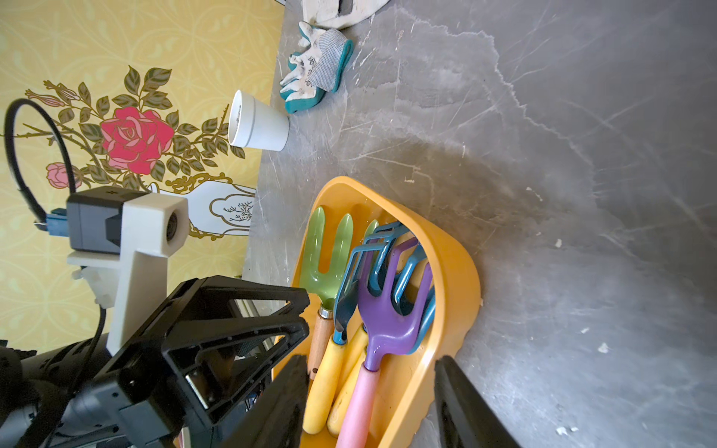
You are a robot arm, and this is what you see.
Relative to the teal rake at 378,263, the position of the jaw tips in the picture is lower.
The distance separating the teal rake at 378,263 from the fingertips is 124 millimeters.
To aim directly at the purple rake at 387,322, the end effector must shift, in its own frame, down.
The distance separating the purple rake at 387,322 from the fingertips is 109 millimeters.
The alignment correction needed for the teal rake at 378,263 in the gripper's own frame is 10 millimeters right and 37 millimeters down.
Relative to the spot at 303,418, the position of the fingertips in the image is higher.
